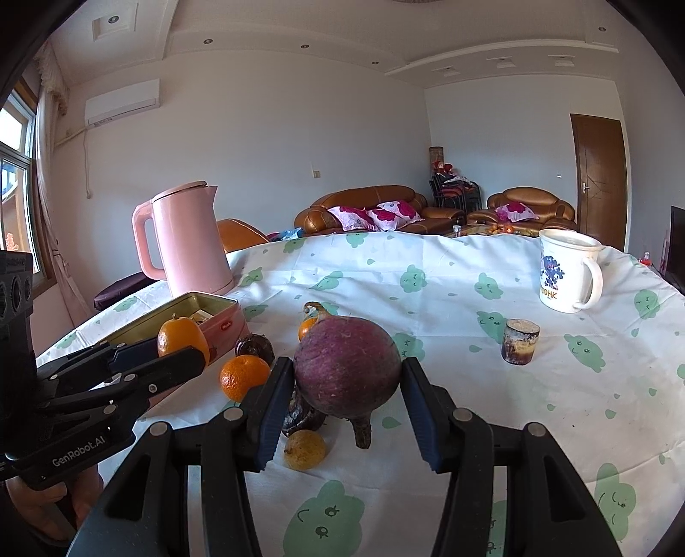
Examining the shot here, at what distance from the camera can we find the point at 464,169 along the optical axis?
12.330 feet

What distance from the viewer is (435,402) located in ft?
0.27

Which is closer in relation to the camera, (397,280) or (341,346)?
(341,346)

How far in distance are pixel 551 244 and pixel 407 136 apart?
14.106 feet

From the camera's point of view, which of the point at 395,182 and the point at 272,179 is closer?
the point at 272,179

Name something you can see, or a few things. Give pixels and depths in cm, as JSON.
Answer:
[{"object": "purple root", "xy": [347, 372], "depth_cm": 9.6}]

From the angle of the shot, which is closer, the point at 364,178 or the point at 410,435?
the point at 410,435

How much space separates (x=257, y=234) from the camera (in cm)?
142.4

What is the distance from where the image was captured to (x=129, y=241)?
1.77m

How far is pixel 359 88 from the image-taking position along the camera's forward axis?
2886 millimetres

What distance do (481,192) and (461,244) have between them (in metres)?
4.16

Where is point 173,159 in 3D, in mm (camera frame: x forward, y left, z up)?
(1851, 1631, 1283)

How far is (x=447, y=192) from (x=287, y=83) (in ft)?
9.01

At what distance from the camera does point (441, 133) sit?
3787mm

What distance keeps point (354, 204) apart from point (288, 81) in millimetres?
1780

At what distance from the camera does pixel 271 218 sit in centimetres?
266.7

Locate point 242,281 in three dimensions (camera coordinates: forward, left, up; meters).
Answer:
(0.518, 0.214, 0.029)

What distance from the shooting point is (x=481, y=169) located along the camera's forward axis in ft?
11.56
